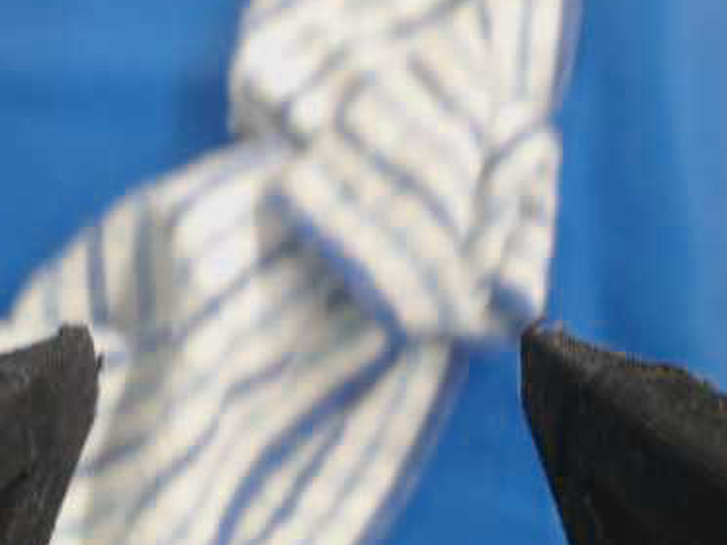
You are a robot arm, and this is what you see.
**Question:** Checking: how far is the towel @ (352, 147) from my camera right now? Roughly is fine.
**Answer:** The camera is 15 in from the towel @ (352, 147).

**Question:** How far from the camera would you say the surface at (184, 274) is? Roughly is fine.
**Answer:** Its depth is about 14 in.

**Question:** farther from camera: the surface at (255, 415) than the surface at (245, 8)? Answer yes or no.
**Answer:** no

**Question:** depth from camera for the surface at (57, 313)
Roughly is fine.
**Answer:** The surface at (57, 313) sits about 14 in away.

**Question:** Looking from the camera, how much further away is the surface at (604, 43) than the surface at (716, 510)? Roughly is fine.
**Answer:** I'd say 13 in.

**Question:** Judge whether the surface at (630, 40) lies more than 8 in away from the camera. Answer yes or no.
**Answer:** yes

